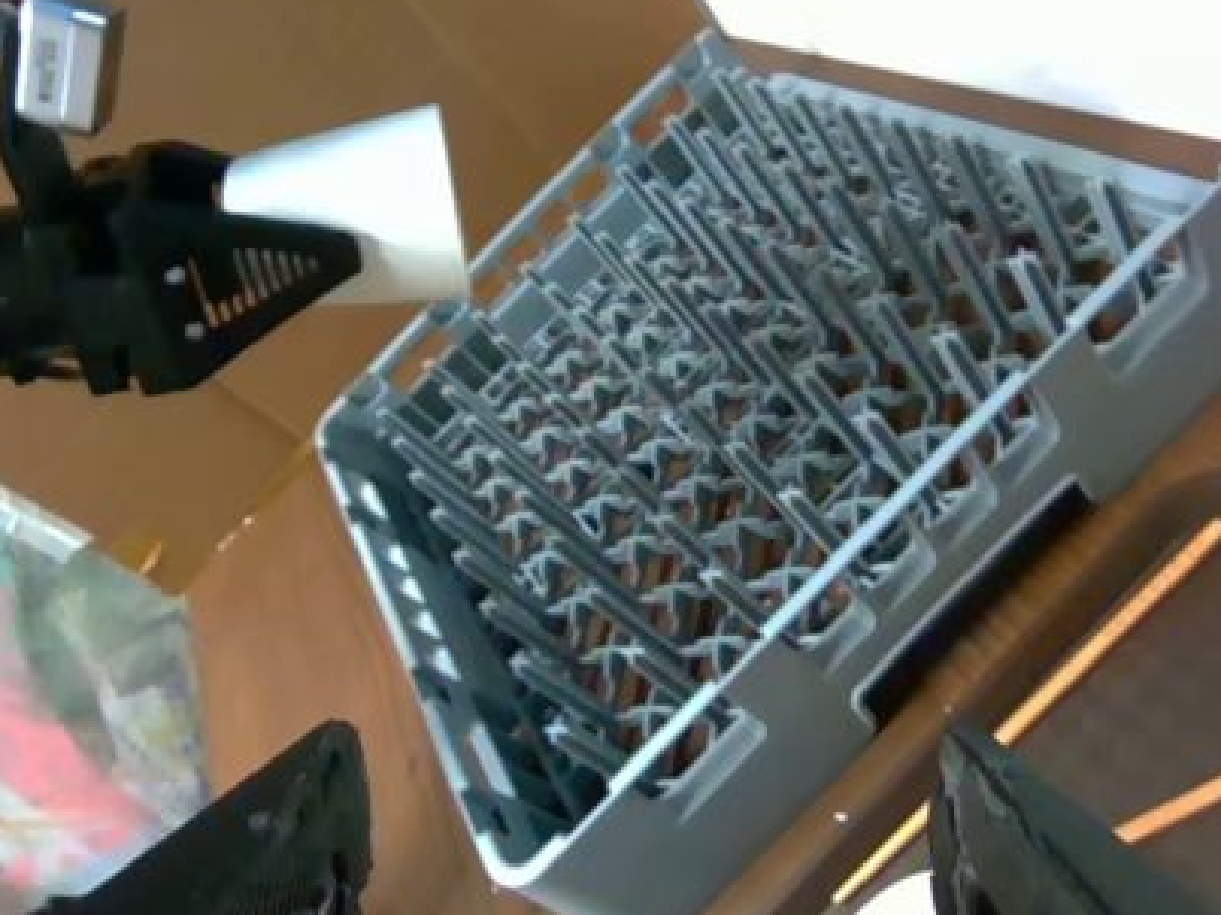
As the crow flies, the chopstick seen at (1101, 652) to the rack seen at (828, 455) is 0.189 metres.
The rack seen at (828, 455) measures 0.493 metres across.
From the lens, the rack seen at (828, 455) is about 0.569 metres away.
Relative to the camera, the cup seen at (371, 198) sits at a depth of 0.358 metres.
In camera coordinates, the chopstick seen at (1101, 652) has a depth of 0.429 metres.
